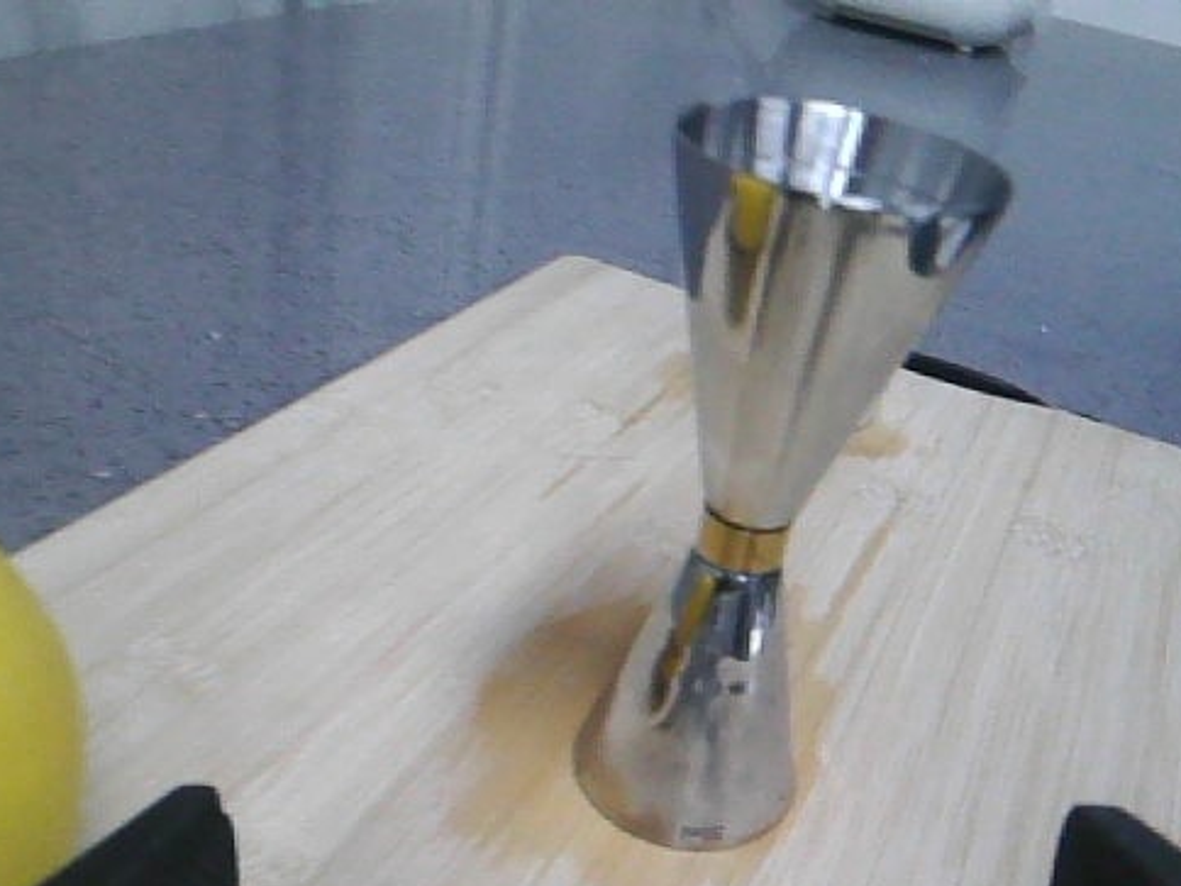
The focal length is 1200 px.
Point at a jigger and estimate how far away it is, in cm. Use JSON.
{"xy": [833, 220], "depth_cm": 14.6}
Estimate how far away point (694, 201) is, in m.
0.16
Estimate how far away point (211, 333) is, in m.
0.37
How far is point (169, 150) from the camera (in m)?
0.50
